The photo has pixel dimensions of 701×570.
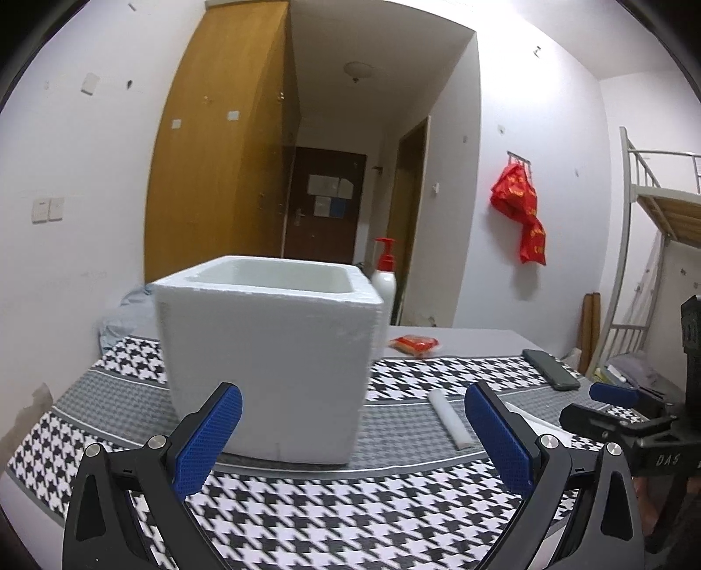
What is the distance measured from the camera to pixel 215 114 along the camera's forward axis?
41.58 inches

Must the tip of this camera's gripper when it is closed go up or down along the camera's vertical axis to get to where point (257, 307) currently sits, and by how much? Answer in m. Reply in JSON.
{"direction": "up", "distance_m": 0.033}

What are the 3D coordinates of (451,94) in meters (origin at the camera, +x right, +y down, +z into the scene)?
(0.732, -1.554, 1.439)

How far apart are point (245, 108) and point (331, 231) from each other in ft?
9.054

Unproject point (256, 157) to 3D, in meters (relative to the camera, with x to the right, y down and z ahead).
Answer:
(-0.614, -0.940, 1.452)

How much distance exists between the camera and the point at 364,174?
363.2 centimetres

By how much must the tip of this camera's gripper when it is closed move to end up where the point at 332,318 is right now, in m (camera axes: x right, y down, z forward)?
(-0.013, -0.026, 0.049)

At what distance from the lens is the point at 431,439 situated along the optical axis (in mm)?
272

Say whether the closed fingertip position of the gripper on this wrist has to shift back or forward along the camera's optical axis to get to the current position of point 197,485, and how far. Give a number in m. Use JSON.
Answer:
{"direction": "back", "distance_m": 0.070}

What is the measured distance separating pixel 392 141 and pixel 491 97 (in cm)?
195.4

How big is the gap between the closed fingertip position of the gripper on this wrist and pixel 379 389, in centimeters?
25.1

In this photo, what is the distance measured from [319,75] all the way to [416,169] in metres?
1.486

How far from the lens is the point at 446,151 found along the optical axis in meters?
1.614

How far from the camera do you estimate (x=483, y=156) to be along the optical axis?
4.037 ft

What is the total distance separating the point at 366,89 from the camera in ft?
7.580

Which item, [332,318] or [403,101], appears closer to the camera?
[332,318]

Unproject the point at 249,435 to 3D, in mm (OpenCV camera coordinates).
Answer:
(-90, 113, 203)

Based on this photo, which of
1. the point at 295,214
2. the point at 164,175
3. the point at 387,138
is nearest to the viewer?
the point at 164,175

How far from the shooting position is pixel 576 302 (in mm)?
1638

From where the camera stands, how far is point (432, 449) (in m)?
0.255

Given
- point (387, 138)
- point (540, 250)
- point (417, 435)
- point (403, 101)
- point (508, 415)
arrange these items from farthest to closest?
point (387, 138) → point (403, 101) → point (540, 250) → point (417, 435) → point (508, 415)

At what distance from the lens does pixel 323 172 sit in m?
3.546

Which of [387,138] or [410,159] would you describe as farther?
[387,138]

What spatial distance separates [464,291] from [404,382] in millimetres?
1213

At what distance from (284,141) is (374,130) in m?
1.754

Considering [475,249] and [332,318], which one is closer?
[332,318]

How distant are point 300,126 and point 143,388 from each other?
4.105 m
